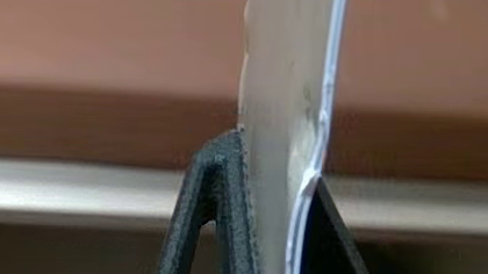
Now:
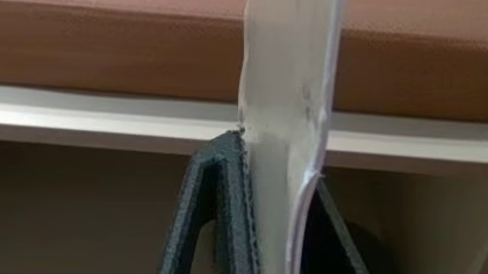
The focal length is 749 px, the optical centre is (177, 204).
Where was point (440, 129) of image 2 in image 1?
out of view
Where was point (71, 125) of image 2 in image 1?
[136, 208]
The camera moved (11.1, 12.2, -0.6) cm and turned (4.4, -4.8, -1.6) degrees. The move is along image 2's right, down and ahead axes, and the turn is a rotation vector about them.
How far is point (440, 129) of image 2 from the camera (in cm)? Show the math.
Same point in image 1: out of view, so can't triangulate
Estimated depth: about 67.7 cm
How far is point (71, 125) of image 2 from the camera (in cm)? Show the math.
Same point in image 1: (136, 208)
Lens distortion: small
With the camera's turn undone = (136, 208) rotated by (-4.4, 4.8, 1.6) degrees = (198, 265)
Parallax in y = 265 - 125 = 140 px
Pixels from centre = 265 - 204 = 61 px
Depth = (focal length * move down - pixels from centre * move ahead) / parallax = (749 * 12.2 - 61 * (-0.6)) / 140 = (9137.8 - (-36.6)) / 140 = 9174.4 / 140 = 65.5 cm
